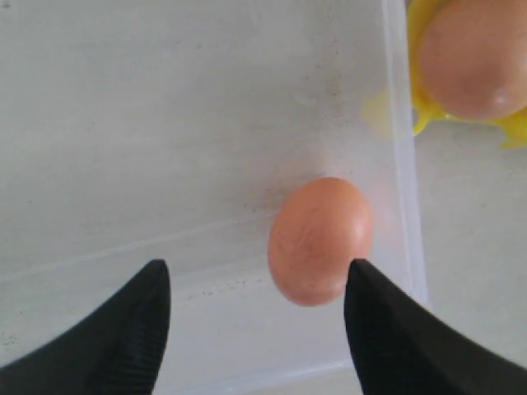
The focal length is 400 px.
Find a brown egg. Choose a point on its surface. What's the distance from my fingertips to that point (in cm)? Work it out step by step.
Where the fingertips would meet: at (260, 288), depth ≈ 12.0 cm
Brown egg: at (323, 228), depth ≈ 16.0 cm
Forward = object depth - fingertip depth = 16.0 - 12.0 = 4.0 cm
Right of the fingertips ≈ 2.4 cm
Down from the fingertips ≈ -1.3 cm
Straight-line distance = √(forward² + right² + down²) = √(4.0² + 2.4² + (-1.3)²) = 4.8 cm
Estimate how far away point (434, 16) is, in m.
0.145
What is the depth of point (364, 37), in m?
0.174
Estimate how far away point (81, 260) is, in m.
0.201
